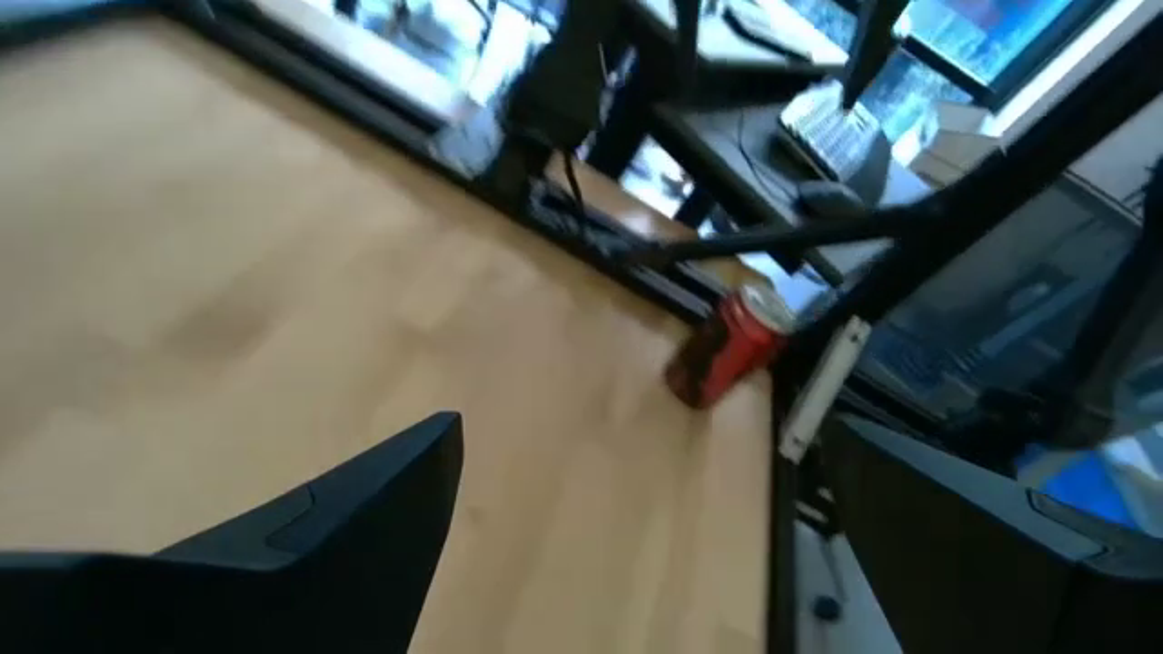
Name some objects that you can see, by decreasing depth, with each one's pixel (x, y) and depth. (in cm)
- black computer mouse: [818, 198]; 79.8 cm
- red soda can: [751, 324]; 48.6 cm

